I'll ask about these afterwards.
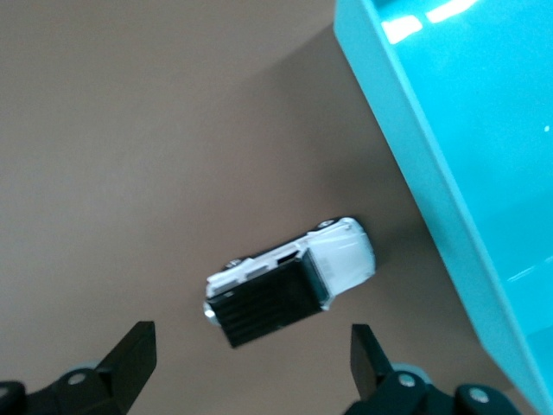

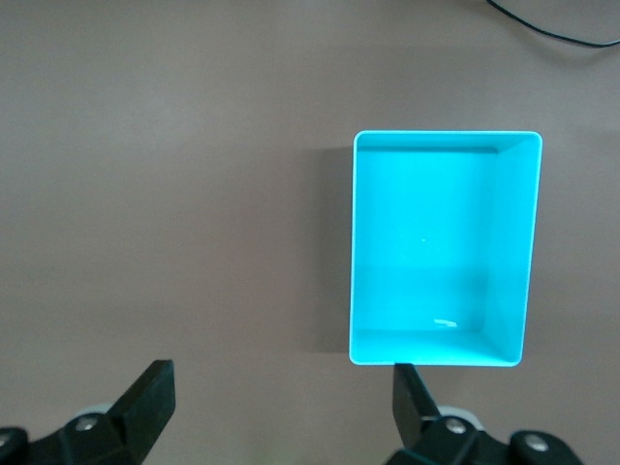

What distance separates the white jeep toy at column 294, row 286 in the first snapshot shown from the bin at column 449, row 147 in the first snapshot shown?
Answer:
158 millimetres
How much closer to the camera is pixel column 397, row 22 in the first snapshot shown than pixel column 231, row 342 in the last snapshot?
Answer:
385 millimetres
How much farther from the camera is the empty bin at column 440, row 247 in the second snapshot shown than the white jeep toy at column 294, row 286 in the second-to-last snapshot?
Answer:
371 millimetres
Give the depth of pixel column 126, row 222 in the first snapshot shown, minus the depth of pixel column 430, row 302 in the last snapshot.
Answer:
-343 millimetres
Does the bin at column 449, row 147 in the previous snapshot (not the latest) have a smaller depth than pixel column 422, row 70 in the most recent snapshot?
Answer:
yep
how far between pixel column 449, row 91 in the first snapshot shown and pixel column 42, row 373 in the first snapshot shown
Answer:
408 millimetres
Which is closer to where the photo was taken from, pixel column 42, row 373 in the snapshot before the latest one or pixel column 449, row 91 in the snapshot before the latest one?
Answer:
pixel column 449, row 91 in the snapshot before the latest one
